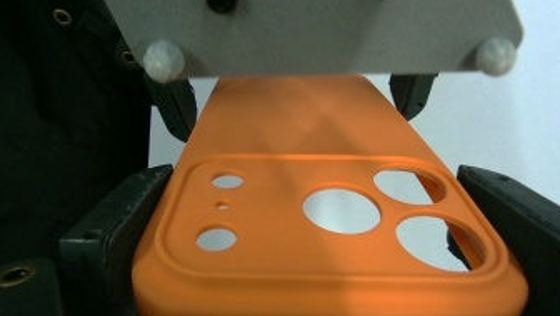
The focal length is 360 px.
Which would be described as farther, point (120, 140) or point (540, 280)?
point (120, 140)

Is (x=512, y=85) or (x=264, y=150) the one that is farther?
(x=512, y=85)

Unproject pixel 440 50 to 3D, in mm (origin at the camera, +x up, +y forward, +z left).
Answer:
(28, 93, -41)

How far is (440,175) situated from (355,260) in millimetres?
36

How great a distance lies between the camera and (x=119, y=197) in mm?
73

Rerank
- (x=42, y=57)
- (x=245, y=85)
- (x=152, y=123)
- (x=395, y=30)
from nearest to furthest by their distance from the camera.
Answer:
1. (x=395, y=30)
2. (x=245, y=85)
3. (x=152, y=123)
4. (x=42, y=57)

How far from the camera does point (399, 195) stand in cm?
22.2

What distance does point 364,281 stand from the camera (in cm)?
5.9

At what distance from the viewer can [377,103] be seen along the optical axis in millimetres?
140

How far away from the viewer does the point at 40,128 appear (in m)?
0.24

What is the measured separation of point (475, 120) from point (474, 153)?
2.2cm

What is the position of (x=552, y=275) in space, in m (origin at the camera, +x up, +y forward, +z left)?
(-0.021, 0.063, -0.048)

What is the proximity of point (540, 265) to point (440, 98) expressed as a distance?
187mm

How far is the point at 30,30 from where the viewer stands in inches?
10.76

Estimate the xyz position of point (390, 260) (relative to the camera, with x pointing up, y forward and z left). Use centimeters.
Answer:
(-1.8, 6.3, -1.9)

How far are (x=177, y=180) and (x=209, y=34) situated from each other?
0.125 ft

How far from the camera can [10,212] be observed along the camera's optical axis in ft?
0.74

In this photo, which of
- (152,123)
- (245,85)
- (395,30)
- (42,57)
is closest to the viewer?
(395,30)

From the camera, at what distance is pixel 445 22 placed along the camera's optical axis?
0.09 metres

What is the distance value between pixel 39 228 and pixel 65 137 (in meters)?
0.06

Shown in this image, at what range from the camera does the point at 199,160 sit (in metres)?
0.09

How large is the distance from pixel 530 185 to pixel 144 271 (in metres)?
0.25

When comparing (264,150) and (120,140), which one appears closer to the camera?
(264,150)
